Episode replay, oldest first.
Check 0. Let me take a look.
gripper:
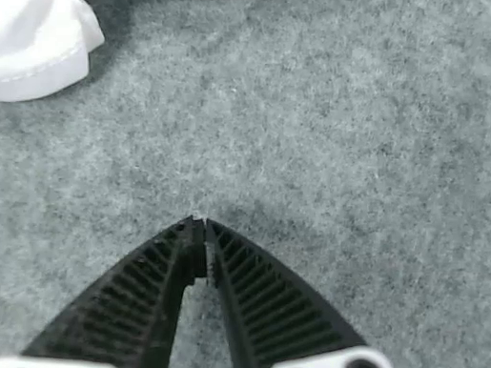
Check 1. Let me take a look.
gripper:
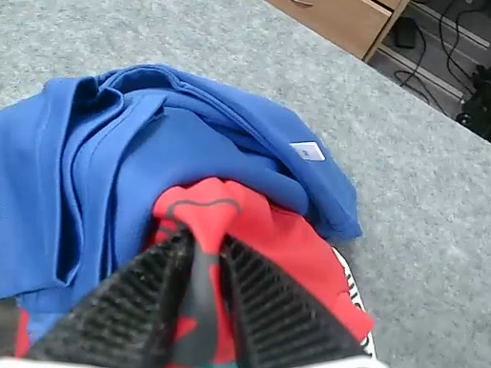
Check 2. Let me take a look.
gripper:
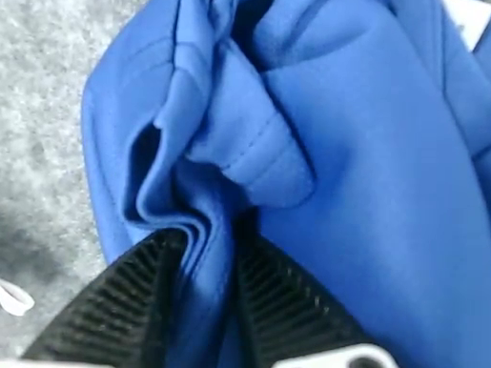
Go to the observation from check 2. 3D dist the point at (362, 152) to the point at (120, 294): 2.9 inches.
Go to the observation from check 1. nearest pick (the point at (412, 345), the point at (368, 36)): The point at (412, 345).
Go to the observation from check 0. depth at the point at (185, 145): 5.5 inches.
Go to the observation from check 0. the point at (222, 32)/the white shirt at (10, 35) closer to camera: The white shirt at (10, 35).
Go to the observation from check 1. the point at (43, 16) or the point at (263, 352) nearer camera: The point at (263, 352).
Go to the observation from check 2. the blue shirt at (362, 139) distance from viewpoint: 4.8 inches.
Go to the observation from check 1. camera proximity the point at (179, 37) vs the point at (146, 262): The point at (146, 262).
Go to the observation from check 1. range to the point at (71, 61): 14.4 inches.
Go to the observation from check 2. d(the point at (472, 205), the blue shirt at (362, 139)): 1.4 inches.
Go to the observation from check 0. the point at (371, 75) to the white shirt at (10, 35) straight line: 4.5 inches.
